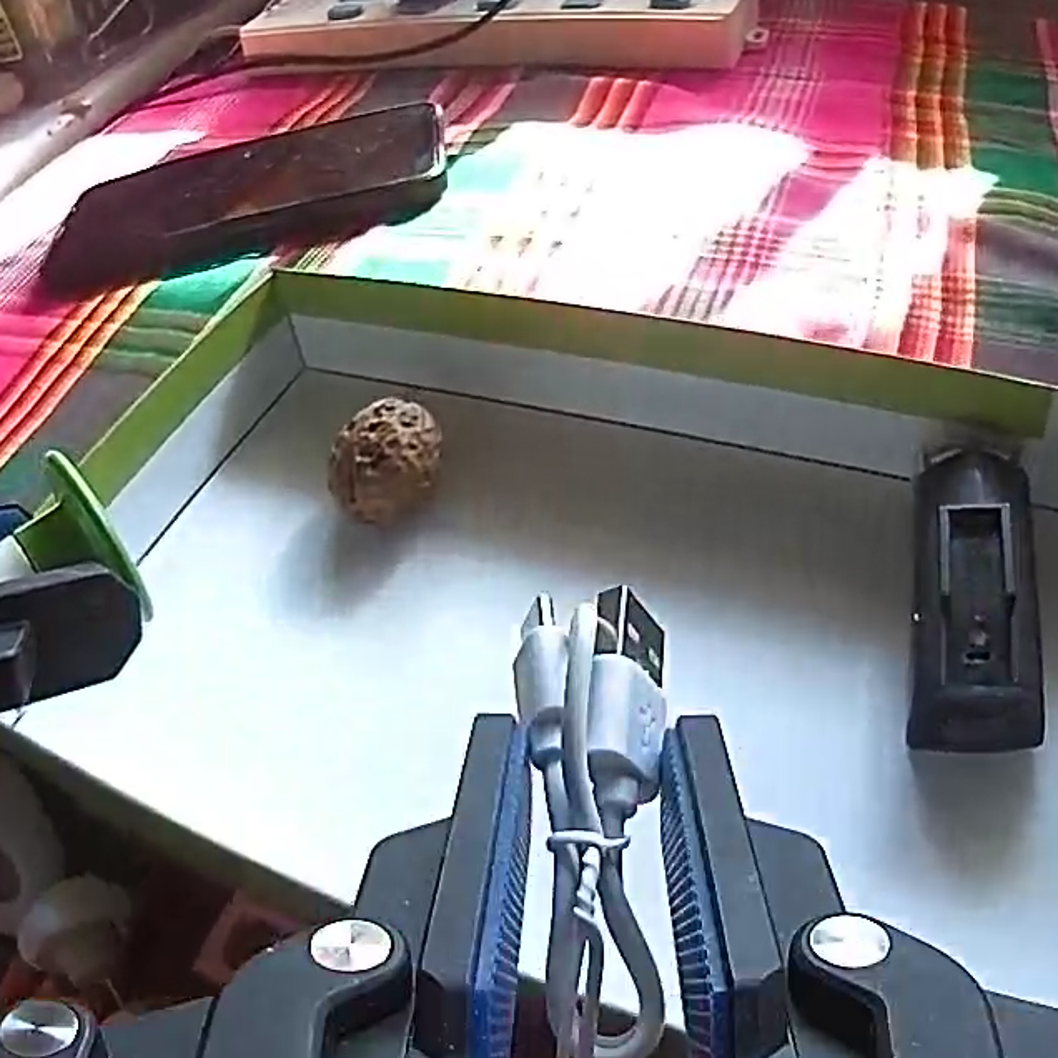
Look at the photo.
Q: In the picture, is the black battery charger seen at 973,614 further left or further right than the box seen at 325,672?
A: right
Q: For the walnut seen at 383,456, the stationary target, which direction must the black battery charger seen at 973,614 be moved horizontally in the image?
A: left
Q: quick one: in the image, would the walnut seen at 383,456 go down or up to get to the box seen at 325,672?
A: down
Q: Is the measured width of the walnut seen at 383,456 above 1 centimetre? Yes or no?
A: yes
